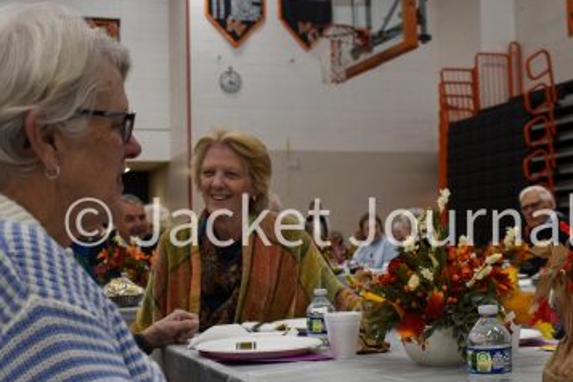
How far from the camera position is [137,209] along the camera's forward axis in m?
6.76

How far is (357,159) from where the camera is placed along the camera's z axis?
11218mm

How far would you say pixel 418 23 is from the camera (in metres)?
8.24

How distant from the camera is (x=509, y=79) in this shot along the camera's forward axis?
10.5 m

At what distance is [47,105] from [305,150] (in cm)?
996

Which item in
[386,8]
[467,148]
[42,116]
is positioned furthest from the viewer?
[467,148]

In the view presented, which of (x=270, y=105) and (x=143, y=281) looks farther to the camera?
(x=270, y=105)

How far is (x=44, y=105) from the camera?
1072 millimetres

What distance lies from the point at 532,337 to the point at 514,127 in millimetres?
7846

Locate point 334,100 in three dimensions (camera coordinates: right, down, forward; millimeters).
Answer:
(633, -1186, 11210)

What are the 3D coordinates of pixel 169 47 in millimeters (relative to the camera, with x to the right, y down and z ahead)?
(-1551, -1903, 11483)

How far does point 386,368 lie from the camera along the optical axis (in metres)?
1.85

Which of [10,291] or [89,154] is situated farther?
[89,154]

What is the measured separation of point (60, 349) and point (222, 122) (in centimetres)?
991

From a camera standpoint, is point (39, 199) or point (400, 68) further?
point (400, 68)

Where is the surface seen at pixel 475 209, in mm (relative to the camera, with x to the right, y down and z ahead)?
(2320, 226, 10370)

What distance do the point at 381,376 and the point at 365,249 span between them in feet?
21.5

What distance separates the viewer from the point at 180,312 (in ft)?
7.76

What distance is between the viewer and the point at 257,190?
119 inches

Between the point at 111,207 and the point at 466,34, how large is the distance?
405 inches

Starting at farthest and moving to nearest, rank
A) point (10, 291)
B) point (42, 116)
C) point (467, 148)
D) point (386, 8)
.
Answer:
1. point (467, 148)
2. point (386, 8)
3. point (42, 116)
4. point (10, 291)

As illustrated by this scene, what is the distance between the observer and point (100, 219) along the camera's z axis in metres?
1.42

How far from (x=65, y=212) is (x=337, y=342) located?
100 centimetres
